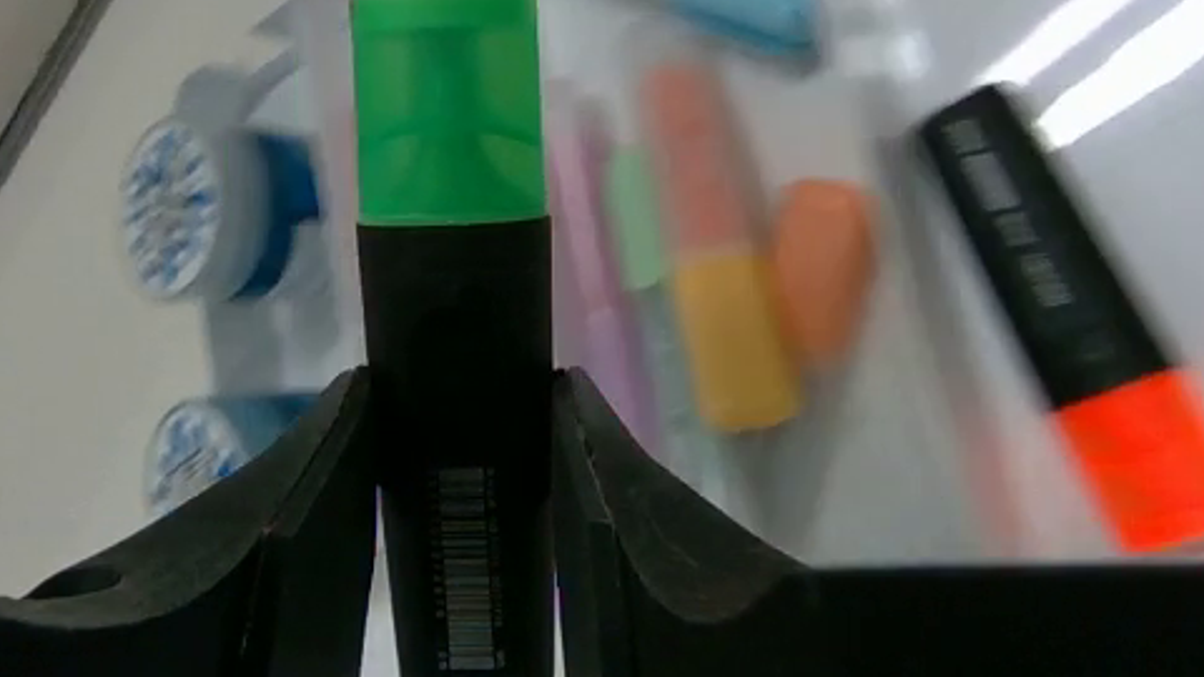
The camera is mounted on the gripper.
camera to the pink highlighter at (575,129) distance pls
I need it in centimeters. Somewhere near 30.3 cm.
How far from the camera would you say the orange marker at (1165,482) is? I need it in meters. Roughly 0.197 m from the viewpoint.
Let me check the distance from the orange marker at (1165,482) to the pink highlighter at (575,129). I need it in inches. Roughly 6.9 in in a straight line.
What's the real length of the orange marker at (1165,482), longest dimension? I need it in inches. Roughly 4.0 in at its longest.
